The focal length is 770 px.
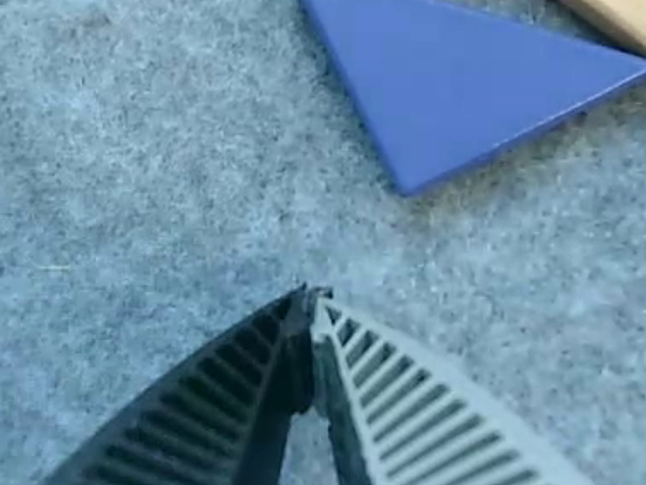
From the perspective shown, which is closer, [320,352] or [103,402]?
[320,352]

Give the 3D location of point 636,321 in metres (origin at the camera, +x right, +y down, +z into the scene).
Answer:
(0.052, 0.013, 0.127)

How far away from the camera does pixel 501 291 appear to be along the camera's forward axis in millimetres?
131

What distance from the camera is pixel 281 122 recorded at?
5.42 inches

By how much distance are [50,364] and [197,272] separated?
0.103 ft

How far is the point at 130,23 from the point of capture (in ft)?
0.47

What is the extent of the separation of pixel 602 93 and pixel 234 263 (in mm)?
69

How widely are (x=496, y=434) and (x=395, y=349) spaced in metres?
0.02

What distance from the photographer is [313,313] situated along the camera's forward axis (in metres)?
0.12

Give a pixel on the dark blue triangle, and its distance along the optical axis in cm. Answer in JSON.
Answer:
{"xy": [467, 69], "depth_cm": 12.4}

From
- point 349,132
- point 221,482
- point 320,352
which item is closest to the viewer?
point 221,482

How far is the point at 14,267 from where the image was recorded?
145mm

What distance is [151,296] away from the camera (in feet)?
0.46

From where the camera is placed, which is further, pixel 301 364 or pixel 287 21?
pixel 287 21

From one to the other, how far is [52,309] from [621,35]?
0.360 ft

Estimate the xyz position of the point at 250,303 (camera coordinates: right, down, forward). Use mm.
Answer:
(-13, 11, 138)

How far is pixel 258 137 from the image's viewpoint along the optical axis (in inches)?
5.45

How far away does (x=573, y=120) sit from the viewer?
130mm
